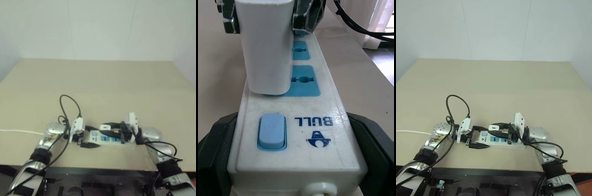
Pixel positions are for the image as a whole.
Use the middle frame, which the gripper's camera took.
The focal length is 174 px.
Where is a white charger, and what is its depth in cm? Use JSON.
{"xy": [266, 47], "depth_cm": 7.6}
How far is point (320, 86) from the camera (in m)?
0.11
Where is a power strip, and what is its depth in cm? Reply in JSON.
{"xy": [308, 144], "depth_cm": 7.7}
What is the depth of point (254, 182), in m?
0.07
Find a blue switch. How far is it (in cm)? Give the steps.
Pixel: (272, 130)
Edges: (258, 130), (285, 132)
Size in the image = sqrt((285 - 258)^2 + (132 - 130)^2) = 27 px
True size: about 1.2 cm
Distance from the camera = focal length * true size / size in the image = 174 * 1.2 / 27 = 7.7 cm
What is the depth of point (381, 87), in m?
0.16
